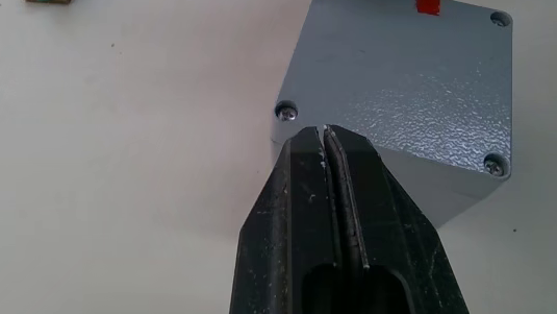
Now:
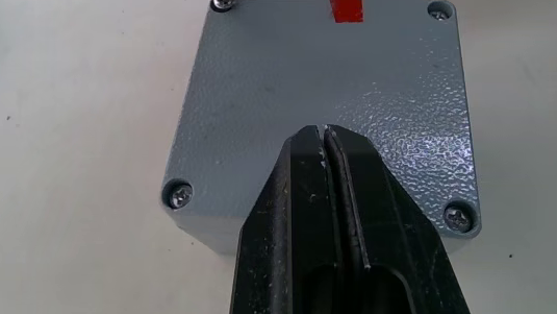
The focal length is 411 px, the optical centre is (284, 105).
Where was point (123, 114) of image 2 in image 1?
[211, 60]
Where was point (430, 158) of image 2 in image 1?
[482, 120]
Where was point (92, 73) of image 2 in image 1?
[187, 22]
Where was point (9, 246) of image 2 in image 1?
[108, 145]
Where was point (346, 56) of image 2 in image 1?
[426, 36]
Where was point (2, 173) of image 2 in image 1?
[105, 88]
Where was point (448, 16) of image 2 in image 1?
[505, 24]
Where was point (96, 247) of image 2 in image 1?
[180, 159]
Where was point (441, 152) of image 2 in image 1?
[491, 119]
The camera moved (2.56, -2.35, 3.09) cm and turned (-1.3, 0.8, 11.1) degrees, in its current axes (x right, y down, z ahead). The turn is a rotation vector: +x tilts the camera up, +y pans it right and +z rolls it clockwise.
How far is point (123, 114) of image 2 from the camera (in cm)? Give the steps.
Same point in image 1: (211, 60)
Lens distortion: small
With the camera's turn undone = (211, 60) rotated by (1.3, -0.8, -11.1) degrees = (197, 66)
Parallax in x = 197 − 123 = 74 px
Pixels from centre = 197 − 284 = -87 px
Depth = (focal length × move right − pixels from centre × move ahead) ÷ parallax = (411 × 2.56 − (-87) × 3.09) ÷ 74 = (1052.16 − (-268.83)) ÷ 74 = 1320.99 ÷ 74 = 17.9 cm
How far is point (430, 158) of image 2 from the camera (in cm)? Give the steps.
Same point in image 1: (482, 120)
Lens distortion: small
With the camera's turn undone = (482, 120) rotated by (1.3, -0.8, -11.1) degrees = (473, 73)
Parallax in y = 73 − 158 = -85 px
Pixels from centre = 73 − 105 = -32 px
Depth = (focal length × move down − pixels from centre × move ahead) ÷ parallax = (411 × (-2.35) − (-32) × 3.09) ÷ (-85) = (-965.85 − (-98.88)) ÷ (-85) = -866.97 ÷ (-85) = 10.2 cm
